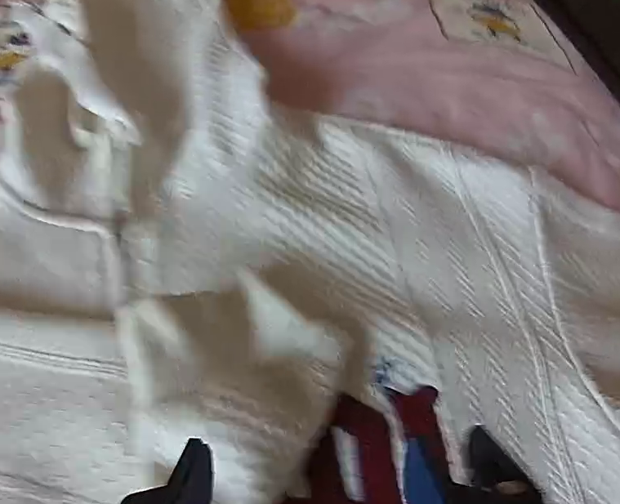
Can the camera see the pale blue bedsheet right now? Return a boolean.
False
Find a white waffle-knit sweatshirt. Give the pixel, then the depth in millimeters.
(462, 239), 328 millimetres
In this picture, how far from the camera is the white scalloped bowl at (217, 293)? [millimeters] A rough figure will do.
White scalloped bowl not visible
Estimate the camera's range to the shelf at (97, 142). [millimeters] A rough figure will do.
Not in the image
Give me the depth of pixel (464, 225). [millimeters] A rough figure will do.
335
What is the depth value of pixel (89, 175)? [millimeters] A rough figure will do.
315
